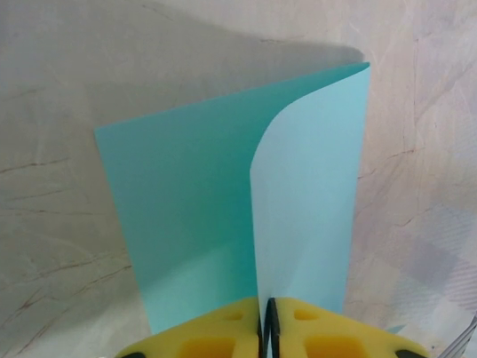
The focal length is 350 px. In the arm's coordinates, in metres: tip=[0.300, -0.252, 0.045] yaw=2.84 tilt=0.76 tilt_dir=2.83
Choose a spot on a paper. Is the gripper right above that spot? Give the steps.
Paper: at (177, 163)
Going straight down, the gripper lands at: (208, 265)
Error right in the picture ≈ -0.007 m
Error up in the picture ≈ 0.038 m
Picture right, in the arm's axes = (cos(yaw), sin(yaw)) = (cos(2.84), sin(2.84)) = (-0.955, 0.297)
Picture up, in the arm's axes = (-sin(yaw), cos(yaw)) = (-0.297, -0.955)
Move = error right × picture right + error up × picture up = -0.007 × (-0.955, 0.297) + 0.038 × (-0.297, -0.955) = (-0.005, -0.038) m
Goal = tip + move = (0.300, -0.252) + (-0.005, -0.038) = (0.295, -0.290) m
Distance to move = √((-0.005)² + (-0.038)²) = 0.038 m
Lined up (within 0.02 m)? 0.038 ≥ 0.02, so no
